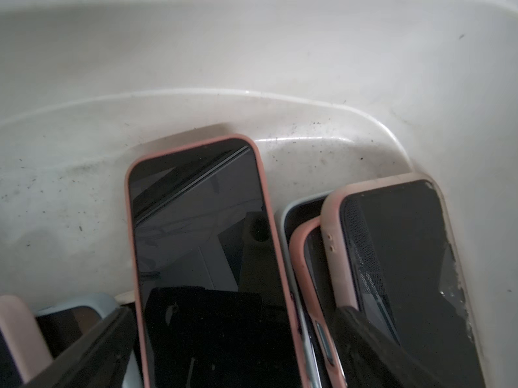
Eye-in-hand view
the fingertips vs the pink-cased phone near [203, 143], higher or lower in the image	Lower.
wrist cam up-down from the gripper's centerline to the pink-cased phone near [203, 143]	2.3 inches up.
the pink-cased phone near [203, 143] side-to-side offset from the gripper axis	0.6 inches to the left.
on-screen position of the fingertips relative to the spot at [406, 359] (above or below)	Above.
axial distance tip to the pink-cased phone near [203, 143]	1.9 inches.
